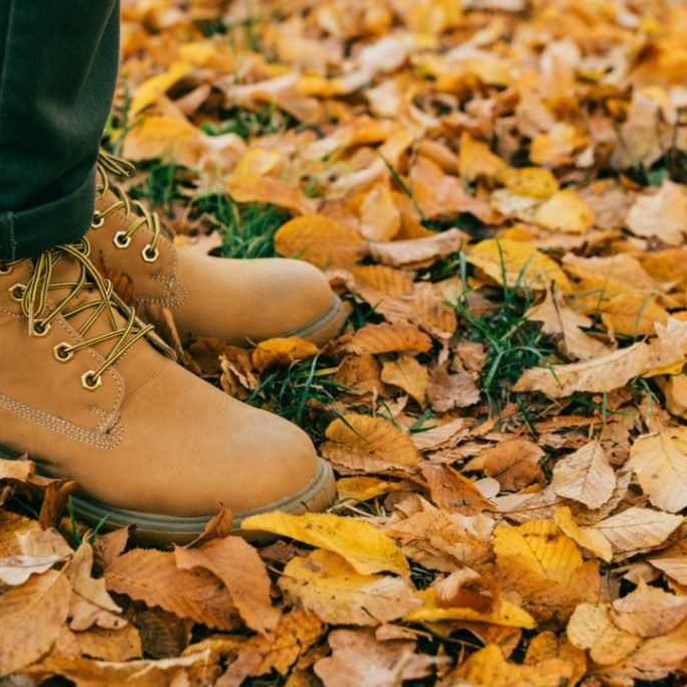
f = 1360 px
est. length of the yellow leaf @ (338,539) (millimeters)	107
